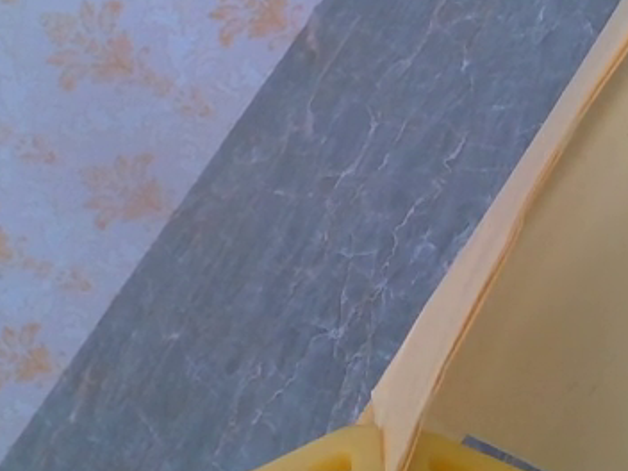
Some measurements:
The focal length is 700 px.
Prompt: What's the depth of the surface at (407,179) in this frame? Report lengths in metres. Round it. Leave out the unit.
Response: 0.29

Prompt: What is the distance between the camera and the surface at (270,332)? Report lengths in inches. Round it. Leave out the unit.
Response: 13

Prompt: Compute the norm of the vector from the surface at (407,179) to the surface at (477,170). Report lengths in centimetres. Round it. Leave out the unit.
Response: 4

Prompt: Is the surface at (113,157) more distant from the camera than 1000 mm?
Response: No

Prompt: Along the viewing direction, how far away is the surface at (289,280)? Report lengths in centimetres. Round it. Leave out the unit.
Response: 33

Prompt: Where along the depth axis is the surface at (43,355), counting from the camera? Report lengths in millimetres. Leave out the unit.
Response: 501

